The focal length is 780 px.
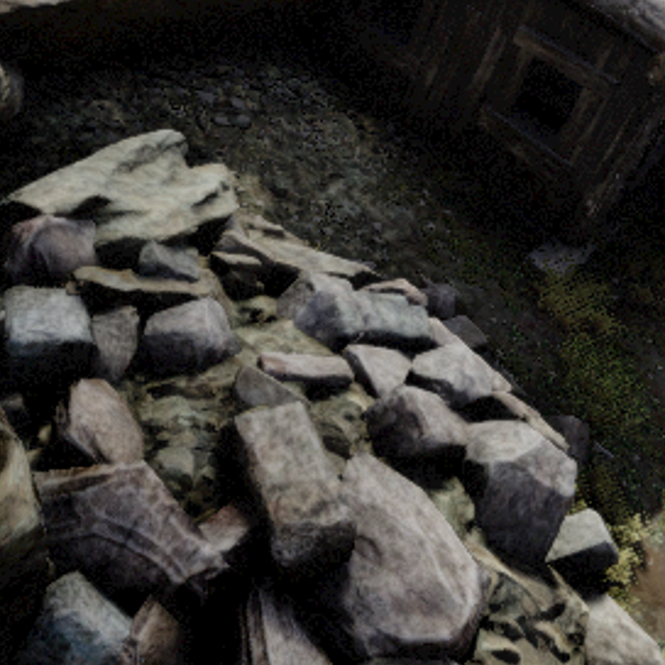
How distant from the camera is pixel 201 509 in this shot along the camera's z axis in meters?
5.21

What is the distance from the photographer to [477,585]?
5.09m

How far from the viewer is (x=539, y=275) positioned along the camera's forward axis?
918 cm

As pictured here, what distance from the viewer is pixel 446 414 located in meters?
6.29

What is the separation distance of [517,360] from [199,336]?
3.58 metres

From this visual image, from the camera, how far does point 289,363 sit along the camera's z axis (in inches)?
241

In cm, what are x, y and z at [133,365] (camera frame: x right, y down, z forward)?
(-143, 19, 587)

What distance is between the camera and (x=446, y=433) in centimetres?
600

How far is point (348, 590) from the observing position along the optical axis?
5.08 meters

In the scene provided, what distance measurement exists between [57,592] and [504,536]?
310cm

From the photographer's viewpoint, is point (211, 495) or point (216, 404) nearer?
point (211, 495)

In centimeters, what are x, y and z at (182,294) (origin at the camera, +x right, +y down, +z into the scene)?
(-118, -34, 628)

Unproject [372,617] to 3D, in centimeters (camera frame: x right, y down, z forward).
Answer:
(25, 161, 498)

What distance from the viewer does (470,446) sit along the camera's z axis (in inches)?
247

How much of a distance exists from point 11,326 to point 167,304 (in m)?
1.16

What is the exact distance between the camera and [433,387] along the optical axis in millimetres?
6476

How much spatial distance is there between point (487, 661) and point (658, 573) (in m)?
2.38

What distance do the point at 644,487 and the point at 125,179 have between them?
5.66 metres

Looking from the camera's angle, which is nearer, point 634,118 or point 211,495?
point 211,495

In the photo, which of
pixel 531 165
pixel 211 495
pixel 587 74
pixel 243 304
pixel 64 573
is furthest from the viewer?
pixel 531 165

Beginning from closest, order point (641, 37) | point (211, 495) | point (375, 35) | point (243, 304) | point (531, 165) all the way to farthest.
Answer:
point (211, 495) → point (243, 304) → point (641, 37) → point (531, 165) → point (375, 35)

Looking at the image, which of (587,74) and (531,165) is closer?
(587,74)

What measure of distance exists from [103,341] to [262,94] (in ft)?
16.7
